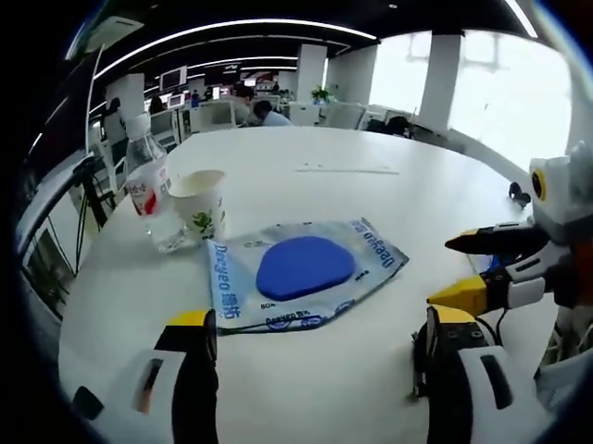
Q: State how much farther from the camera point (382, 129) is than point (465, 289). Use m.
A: 2.23 meters
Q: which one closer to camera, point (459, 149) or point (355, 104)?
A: point (355, 104)
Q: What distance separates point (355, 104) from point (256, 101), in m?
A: 1.37 meters
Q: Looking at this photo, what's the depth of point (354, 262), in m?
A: 0.22 meters
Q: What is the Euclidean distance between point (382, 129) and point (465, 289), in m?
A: 2.76 meters
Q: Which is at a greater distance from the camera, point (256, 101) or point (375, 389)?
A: point (256, 101)
